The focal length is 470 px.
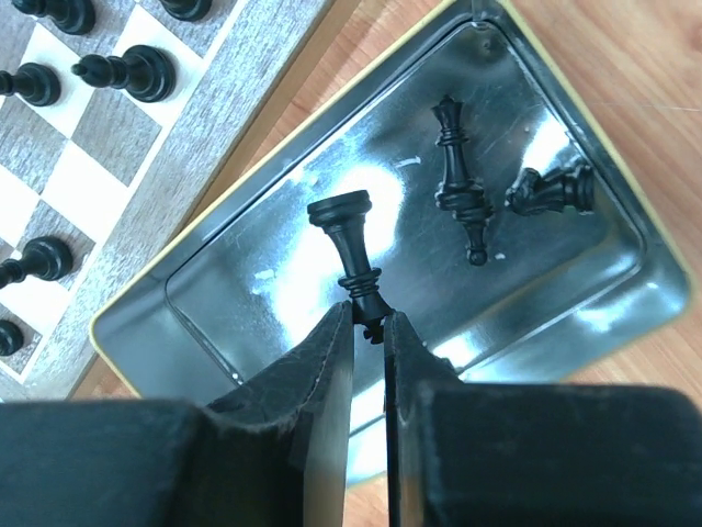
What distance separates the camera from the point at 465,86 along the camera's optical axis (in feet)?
0.56

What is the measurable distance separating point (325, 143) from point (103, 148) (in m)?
0.09

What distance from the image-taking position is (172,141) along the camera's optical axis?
0.18m

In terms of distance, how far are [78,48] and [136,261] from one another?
3.29 inches

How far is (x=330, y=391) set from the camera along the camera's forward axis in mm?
92

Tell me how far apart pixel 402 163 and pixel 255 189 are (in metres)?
0.06

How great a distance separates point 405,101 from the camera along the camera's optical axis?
0.585 feet

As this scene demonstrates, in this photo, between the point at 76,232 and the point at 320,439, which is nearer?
the point at 320,439

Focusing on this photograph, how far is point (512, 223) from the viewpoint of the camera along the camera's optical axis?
0.18 meters

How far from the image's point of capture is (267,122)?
0.19m

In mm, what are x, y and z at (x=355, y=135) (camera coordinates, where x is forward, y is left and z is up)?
(187, -2, 51)

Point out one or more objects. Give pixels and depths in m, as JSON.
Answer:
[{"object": "silver tin", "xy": [564, 275], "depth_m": 0.182}]

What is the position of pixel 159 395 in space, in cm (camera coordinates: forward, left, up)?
(20.0, 7.8, -5.4)

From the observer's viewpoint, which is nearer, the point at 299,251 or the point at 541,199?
the point at 541,199

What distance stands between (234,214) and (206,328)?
0.06 metres

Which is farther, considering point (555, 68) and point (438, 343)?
point (438, 343)

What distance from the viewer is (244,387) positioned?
0.09 m

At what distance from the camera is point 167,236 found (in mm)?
198
